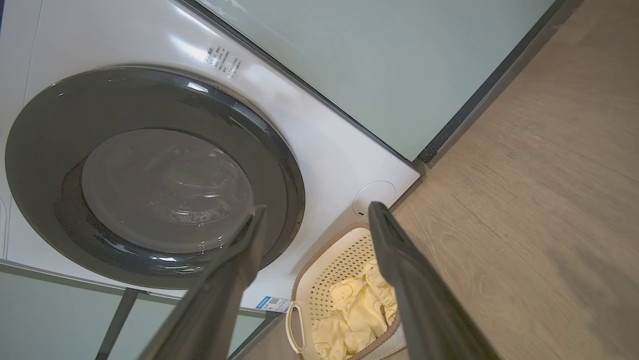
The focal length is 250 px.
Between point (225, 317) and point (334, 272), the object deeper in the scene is point (334, 272).
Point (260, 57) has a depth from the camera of 35.8 cm.
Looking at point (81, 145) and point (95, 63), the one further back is point (81, 145).
